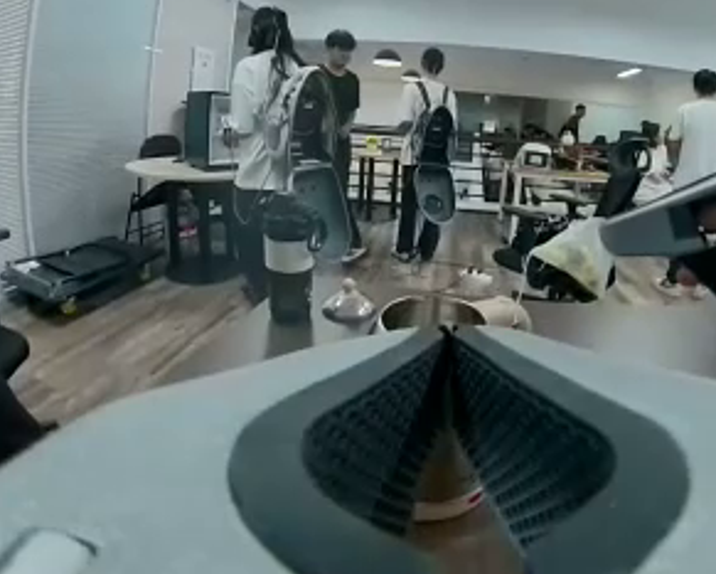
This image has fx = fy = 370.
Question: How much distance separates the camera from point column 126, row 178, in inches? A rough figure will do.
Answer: That's 107 inches.

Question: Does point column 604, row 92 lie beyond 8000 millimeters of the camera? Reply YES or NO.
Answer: NO

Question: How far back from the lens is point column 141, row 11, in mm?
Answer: Close to 2257 millimeters.

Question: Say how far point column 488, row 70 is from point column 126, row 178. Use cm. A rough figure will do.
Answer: About 415 centimeters.

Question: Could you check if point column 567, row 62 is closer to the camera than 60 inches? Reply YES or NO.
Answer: NO

